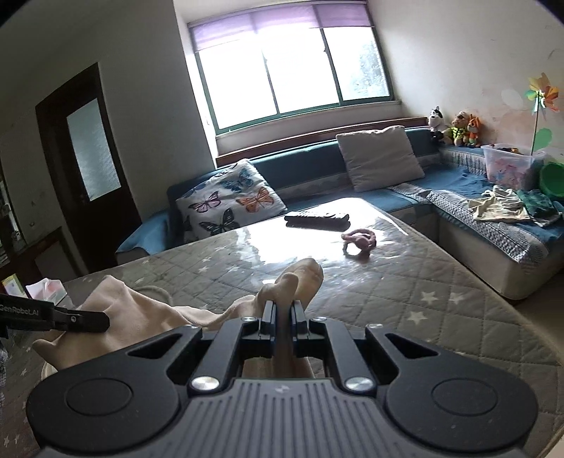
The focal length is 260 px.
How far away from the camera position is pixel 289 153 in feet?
6.150

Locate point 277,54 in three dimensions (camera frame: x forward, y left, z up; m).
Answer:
(2.208, 0.052, 1.971)

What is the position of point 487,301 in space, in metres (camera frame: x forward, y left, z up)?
(0.237, -0.245, -0.069)

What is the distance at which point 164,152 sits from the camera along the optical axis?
1.847 meters

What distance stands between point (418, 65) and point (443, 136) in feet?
2.598

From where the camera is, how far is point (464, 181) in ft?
4.508

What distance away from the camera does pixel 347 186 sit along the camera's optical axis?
190.9cm

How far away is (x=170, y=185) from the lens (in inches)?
76.73

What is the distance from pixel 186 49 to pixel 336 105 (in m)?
1.618

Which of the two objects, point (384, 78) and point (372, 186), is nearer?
point (372, 186)

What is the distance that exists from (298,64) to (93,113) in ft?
7.022

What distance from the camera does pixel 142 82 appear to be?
1578 millimetres

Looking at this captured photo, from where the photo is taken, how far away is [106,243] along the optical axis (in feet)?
7.215

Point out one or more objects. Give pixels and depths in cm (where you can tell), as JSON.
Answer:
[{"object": "garment", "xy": [155, 314], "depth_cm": 22.6}, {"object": "tissue box", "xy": [46, 287]}, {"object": "blue sofa", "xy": [441, 183], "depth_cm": 148.0}]

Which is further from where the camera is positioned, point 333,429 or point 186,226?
point 186,226

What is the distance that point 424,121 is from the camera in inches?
81.54

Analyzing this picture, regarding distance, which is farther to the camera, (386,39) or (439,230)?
(386,39)

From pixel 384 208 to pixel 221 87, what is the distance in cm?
206.6
